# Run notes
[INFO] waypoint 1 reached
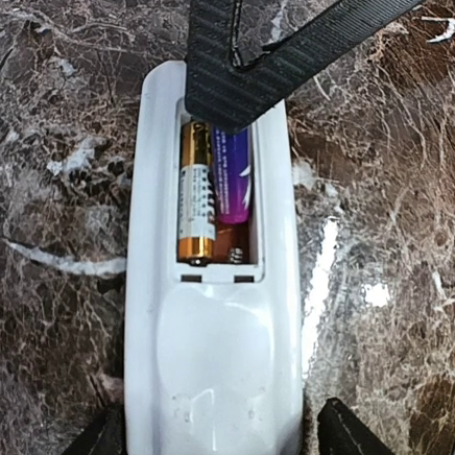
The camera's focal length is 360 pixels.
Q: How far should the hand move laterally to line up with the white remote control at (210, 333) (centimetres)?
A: My estimate is 0.4 cm to the left.
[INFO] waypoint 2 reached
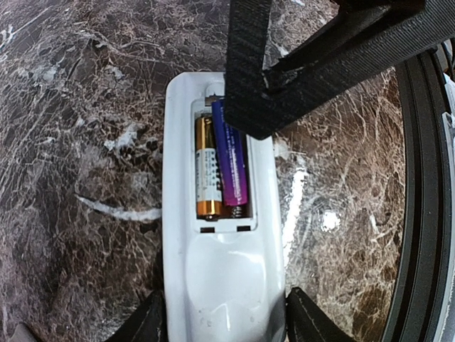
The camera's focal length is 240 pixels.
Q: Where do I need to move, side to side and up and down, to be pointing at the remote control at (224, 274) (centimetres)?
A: You'd go 0.1 cm to the left and 1.9 cm up.
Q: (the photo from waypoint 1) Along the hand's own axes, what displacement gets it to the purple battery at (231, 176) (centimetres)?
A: 0.2 cm to the right, 6.1 cm up and 3.3 cm forward in the gripper frame.
